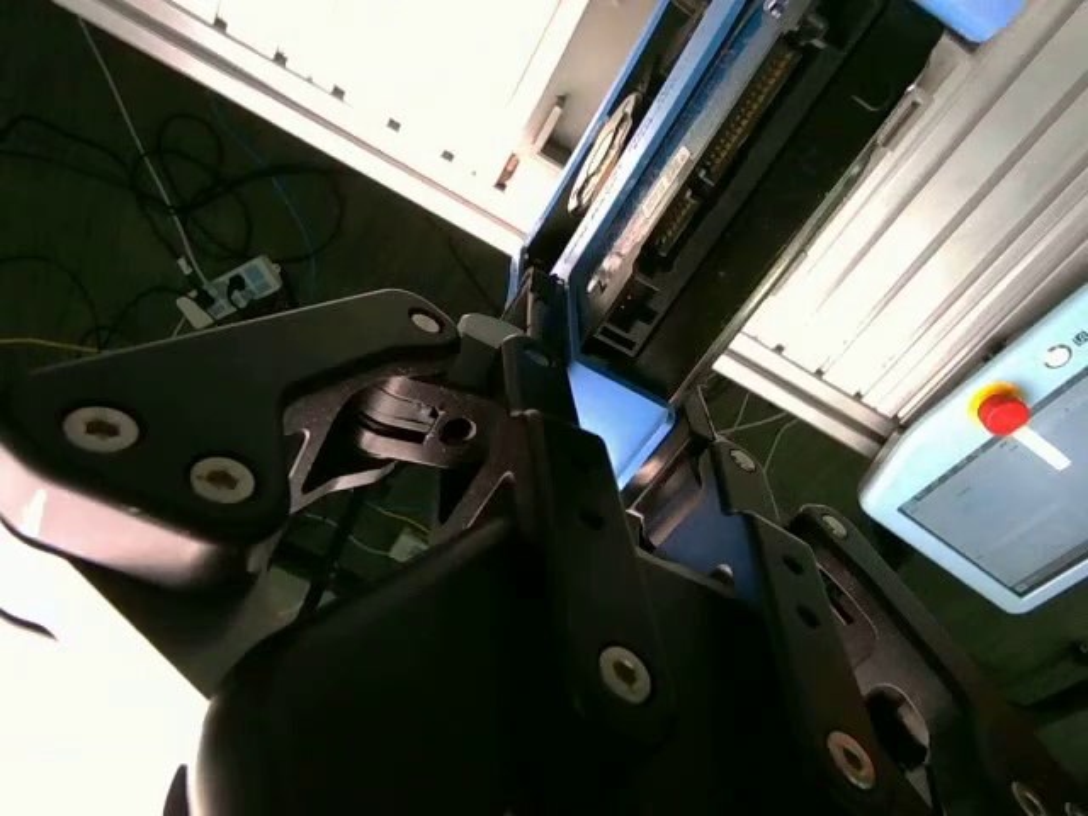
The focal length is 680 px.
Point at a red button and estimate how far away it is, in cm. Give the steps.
Pixel: (1003, 412)
Opposite edges: (987, 397), (1017, 427)
Size in the image = sqrt((1017 - 987)^2 + (427 - 397)^2) = 42 px
Physical size: about 2.9 cm
Distance = focal length * physical size / size in the image = 680 * 2.9 / 42 = 47.0 cm
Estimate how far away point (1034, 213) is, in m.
0.446
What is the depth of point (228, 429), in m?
0.074
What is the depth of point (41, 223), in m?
1.328
